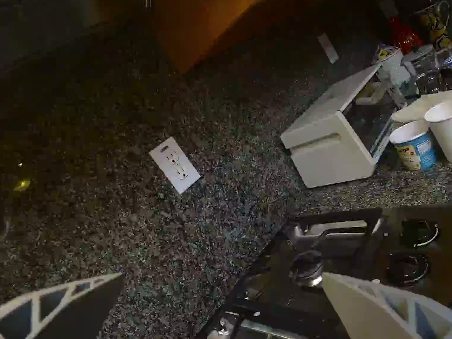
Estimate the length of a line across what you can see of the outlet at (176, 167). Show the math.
Real span ~ 11.1 cm
Edges: (160, 144), (190, 186)
Span in the image = sqrt((190 - 160)**2 + (186 - 144)**2) = 52 px
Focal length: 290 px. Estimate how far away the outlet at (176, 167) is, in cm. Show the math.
Distance from the camera = focal length * real span / span in the image = 290 * 11.1 / 52 = 61.9 cm
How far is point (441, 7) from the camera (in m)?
1.096
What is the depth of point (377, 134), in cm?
71.5
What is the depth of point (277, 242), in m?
0.678
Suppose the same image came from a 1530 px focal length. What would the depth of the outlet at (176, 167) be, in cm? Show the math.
Distance from the camera = focal length * real span / span in the image = 1530 * 11.1 / 52 = 326.6 cm
